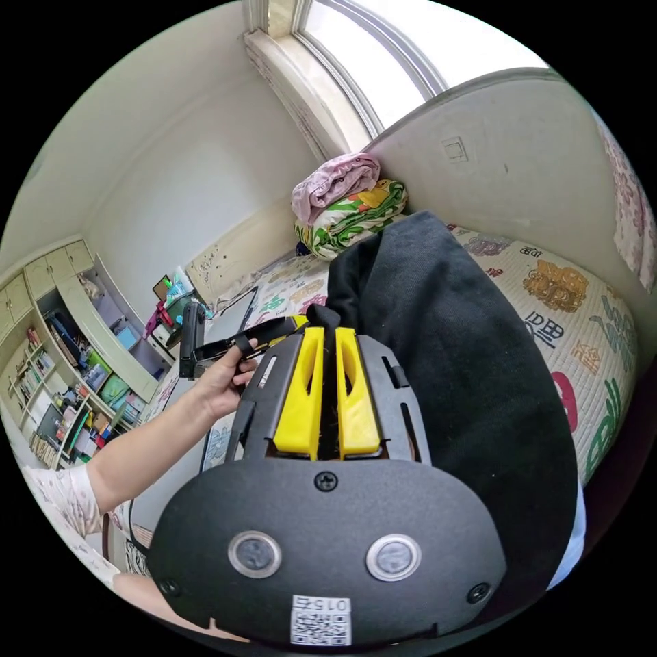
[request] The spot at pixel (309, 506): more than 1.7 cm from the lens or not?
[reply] yes
